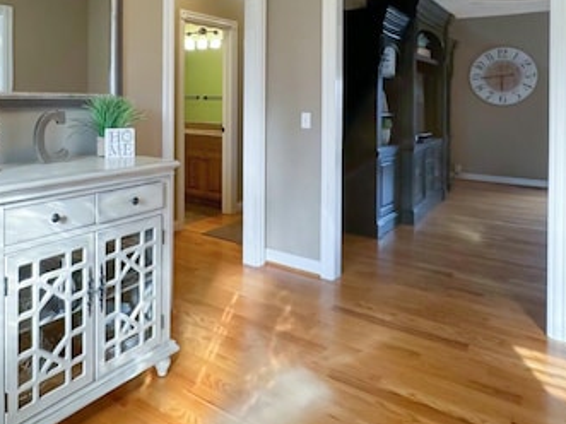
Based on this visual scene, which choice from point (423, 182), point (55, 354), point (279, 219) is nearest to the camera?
point (55, 354)

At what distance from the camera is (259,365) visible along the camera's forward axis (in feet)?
8.12

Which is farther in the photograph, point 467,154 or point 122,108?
point 467,154

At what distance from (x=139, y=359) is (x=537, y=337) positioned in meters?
2.13

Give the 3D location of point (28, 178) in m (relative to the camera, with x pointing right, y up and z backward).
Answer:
(-0.86, 0.11, -1.59)

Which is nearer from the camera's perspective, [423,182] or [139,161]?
[139,161]

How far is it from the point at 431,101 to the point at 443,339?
14.9 feet

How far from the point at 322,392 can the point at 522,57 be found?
772 centimetres

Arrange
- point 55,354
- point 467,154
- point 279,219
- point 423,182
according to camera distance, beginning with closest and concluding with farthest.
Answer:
point 55,354
point 279,219
point 423,182
point 467,154

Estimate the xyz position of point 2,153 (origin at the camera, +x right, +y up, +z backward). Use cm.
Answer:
(-118, 25, -196)

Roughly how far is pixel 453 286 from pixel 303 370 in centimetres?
169

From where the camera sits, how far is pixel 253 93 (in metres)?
3.73

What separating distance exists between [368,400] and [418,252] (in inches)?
97.7

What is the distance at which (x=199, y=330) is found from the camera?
279 centimetres

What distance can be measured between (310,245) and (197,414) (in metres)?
1.92

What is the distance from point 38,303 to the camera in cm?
165

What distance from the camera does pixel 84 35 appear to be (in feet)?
7.38

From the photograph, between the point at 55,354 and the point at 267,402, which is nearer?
the point at 55,354

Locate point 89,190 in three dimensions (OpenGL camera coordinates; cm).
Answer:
(-72, 8, -178)

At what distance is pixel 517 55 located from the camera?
8400mm

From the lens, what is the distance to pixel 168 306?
7.37 ft

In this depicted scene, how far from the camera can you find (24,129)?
6.65 ft

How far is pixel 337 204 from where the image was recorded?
12.1 feet
